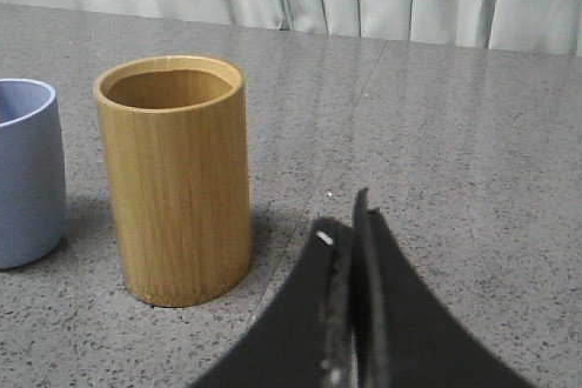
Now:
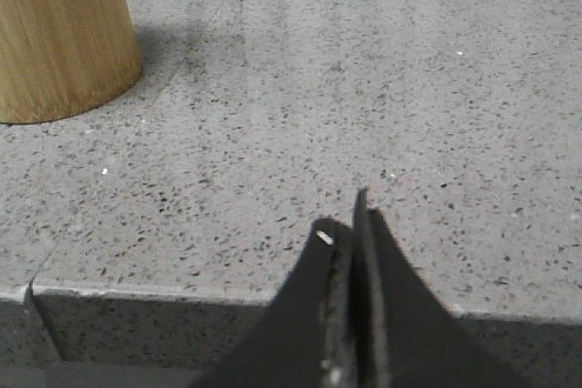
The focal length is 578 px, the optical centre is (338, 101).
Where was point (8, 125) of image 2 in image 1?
[151, 306]
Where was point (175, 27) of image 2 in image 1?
[276, 215]
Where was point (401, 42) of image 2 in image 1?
[461, 258]
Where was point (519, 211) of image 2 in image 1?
out of view
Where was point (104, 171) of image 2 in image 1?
hidden
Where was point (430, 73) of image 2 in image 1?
[484, 298]
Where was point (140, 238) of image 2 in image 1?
out of view
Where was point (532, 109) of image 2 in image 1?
[566, 353]
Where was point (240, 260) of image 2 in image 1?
out of view
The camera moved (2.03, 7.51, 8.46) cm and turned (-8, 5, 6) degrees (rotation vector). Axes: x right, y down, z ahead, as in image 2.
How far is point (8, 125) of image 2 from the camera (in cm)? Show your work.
In image 1: (151, 306)
Lens distortion: small
With the camera's turn undone = (151, 306) rotated by (8, -5, -6) degrees = (121, 244)
Disparity in y = 244 - 125 = 119 px
Pixels from centre = 244 - 101 = 143 px
Depth = (focal length * move down - pixels from centre * move ahead) / disparity = (578 * 7.51 - 143 * 8.46) / 119 = (4340.78 - 1209.78) / 119 = 3131 / 119 = 26.3 cm
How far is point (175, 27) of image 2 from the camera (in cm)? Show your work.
In image 1: (276, 215)
Lens distortion: small
With the camera's turn undone = (276, 215) rotated by (8, -5, -6) degrees = (234, 142)
Disparity in y = 142 - 27 = 115 px
Pixels from centre = 142 - 101 = 41 px
Depth = (focal length * move down - pixels from centre * move ahead) / disparity = (578 * 7.51 - 41 * 8.46) / 115 = (4340.78 - 346.86) / 115 = 3993.92 / 115 = 34.7 cm
